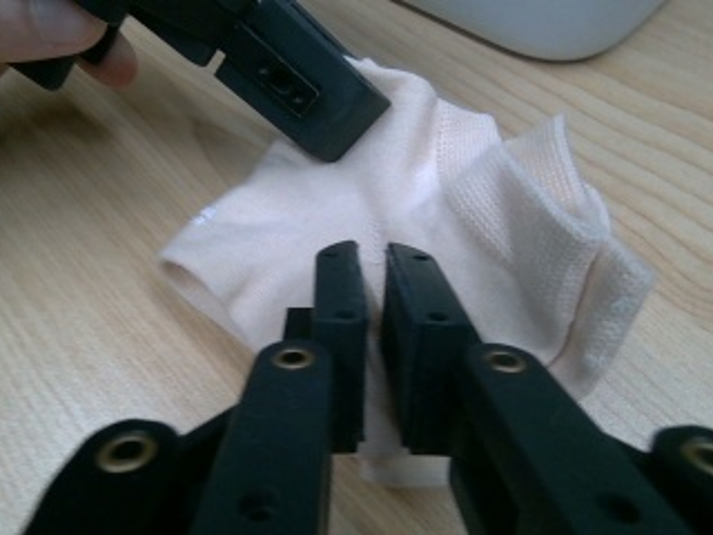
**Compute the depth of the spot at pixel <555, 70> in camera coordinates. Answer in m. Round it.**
0.17 m.

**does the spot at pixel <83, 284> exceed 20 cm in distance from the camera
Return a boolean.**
False

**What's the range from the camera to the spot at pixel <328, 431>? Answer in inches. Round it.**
2 in.

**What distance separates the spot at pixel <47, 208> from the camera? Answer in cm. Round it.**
14 cm.

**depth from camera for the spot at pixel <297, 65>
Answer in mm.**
115 mm.

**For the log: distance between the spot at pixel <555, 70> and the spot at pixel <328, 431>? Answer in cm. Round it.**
16 cm.

